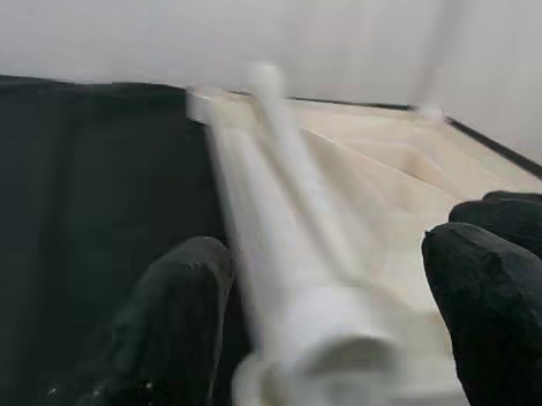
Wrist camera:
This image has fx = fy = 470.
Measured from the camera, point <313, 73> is 32.4 inches away.
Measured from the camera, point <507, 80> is 32.6 inches away.
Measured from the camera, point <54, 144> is 19.7 inches away.
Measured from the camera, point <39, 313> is 11.6 inches away.
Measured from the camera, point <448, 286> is 3.3 inches away.
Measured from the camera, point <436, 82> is 34.6 inches away.
